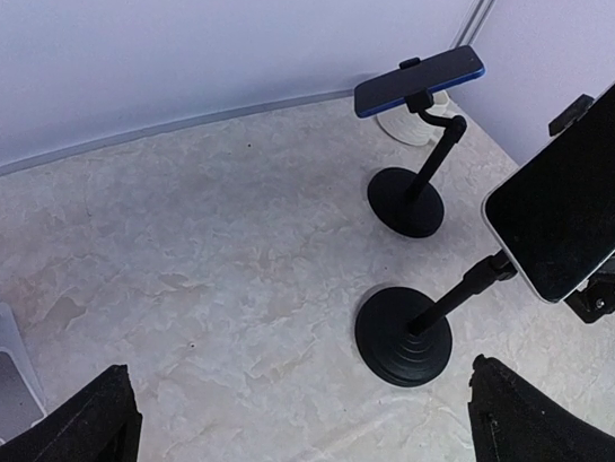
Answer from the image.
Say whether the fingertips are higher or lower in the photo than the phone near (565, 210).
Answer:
lower
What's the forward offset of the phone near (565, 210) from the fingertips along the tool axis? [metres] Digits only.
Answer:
0.088
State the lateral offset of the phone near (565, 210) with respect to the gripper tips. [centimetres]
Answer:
13.7 to the right
